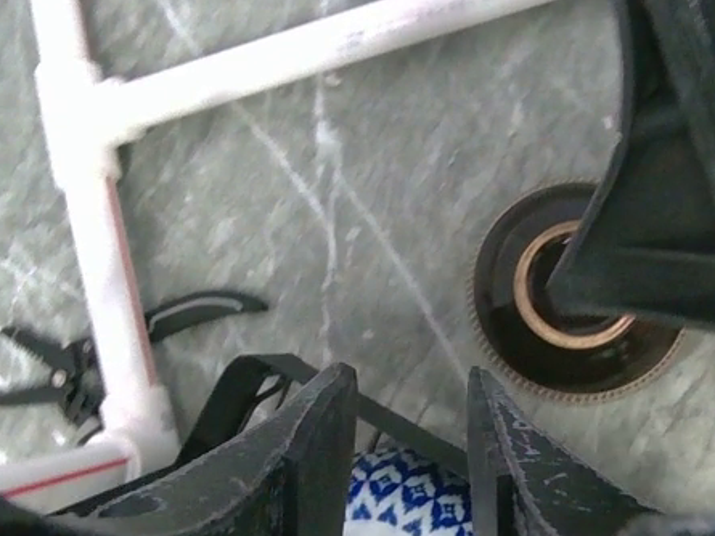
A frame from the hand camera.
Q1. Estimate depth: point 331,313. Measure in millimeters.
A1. Roughly 376 mm.

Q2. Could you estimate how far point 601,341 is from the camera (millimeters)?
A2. Roughly 277 mm.

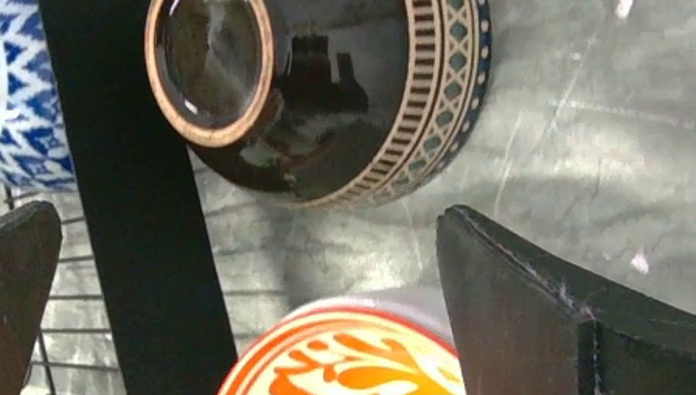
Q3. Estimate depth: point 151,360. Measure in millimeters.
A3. Roughly 226 mm.

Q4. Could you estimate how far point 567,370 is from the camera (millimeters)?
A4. Roughly 90 mm.

